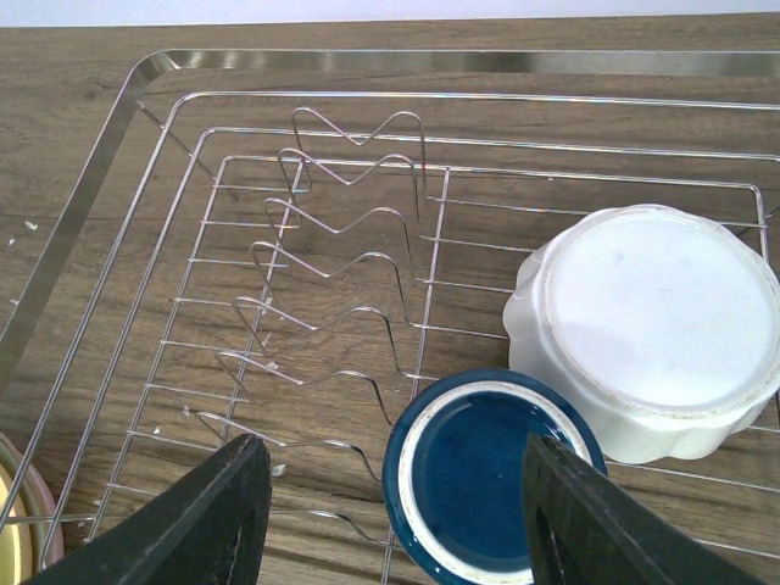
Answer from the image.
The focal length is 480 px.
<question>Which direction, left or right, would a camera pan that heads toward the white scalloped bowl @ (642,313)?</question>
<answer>right</answer>
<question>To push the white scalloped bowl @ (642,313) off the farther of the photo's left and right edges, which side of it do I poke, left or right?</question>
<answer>right</answer>
